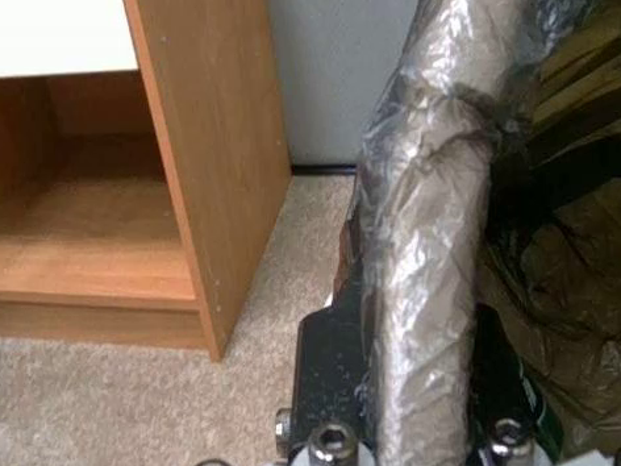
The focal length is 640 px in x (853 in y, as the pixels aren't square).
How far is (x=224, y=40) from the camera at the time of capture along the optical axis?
2.516 ft

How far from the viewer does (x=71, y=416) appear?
758 millimetres

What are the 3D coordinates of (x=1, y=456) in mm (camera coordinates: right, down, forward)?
(-344, 187, 733)

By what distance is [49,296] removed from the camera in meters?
0.823

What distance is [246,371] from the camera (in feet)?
2.520

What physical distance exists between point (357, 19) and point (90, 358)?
1.590ft

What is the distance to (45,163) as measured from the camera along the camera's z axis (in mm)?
1035

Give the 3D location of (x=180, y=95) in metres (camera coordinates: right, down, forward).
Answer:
(-0.132, -0.107, 0.675)

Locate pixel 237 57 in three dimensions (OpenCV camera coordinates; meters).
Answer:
(-0.088, -0.163, 0.804)

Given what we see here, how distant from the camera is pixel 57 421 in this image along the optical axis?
75.4 cm

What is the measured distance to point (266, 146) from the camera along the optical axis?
0.903 m

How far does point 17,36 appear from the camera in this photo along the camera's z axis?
63.3cm

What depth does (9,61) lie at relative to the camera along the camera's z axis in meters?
0.653
